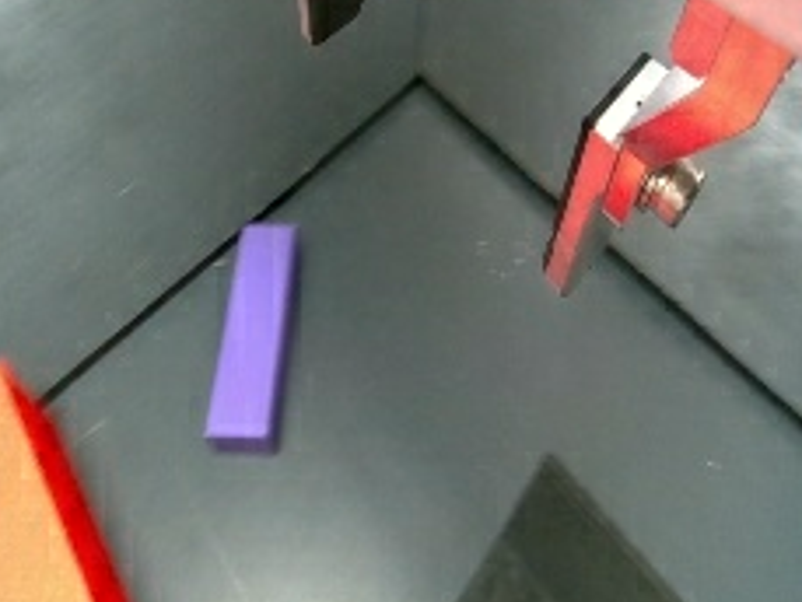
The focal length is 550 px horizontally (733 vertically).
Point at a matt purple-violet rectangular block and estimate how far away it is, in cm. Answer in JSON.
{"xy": [246, 393], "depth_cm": 28.2}
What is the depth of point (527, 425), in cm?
29.6
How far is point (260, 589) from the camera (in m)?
0.259
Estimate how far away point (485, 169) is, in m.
0.380
